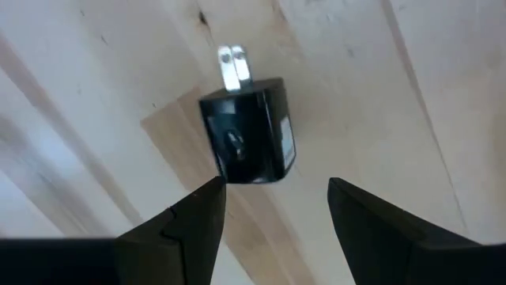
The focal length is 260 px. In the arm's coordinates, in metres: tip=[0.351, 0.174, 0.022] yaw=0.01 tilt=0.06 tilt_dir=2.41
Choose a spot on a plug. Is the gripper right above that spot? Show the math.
Plug: pixel (249, 138)
Spot straight below the gripper: (278, 184)
Gap right in the image ≈ -0.013 m
Gap up in the image ≈ 0.021 m
Image right, in the arm's axes = (cos(yaw), sin(yaw)) = (cos(0.01), sin(0.01)) = (1.000, 0.010)
Image up, in the arm's axes = (-sin(yaw), cos(yaw)) = (-0.010, 1.000)
Move = gap right × image right + gap up × image up = -0.013 × (1.000, 0.010) + 0.021 × (-0.010, 1.000) = (-0.013, 0.021) m
Target = tip + move = (0.351, 0.174) + (-0.013, 0.021) = (0.338, 0.195) m
Distance to move = √((-0.013)² + 0.021²) = 0.025 m
Lined up (within 0.02 m)? 0.025 ≥ 0.02, so no
